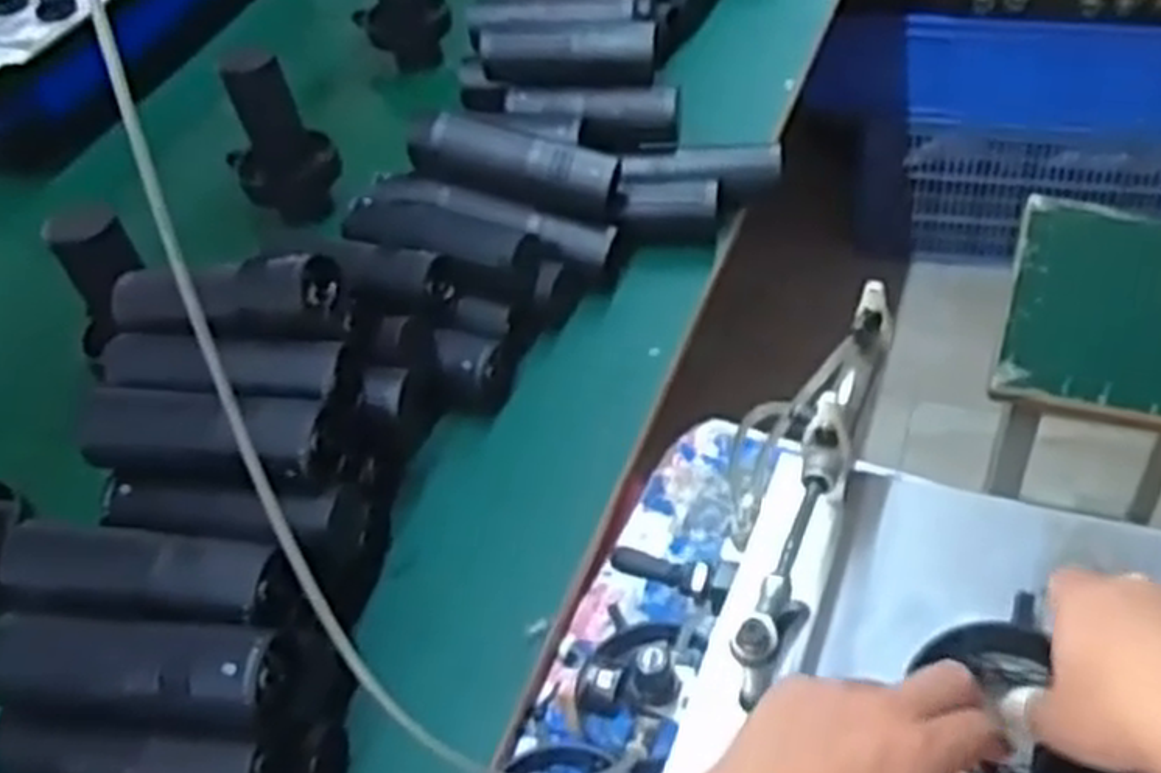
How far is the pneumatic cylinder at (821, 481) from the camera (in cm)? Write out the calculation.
Edges: (872, 279), (740, 705)
Actual size ~ 23.7 cm
Size in pixels = sqrt((872 - 740)**2 + (705 - 279)**2) = 446 px
Focal length ~ 1140 px
Depth = focal length * actual size / size in pixels = 1140 * 23.7 / 446 = 60.6 cm
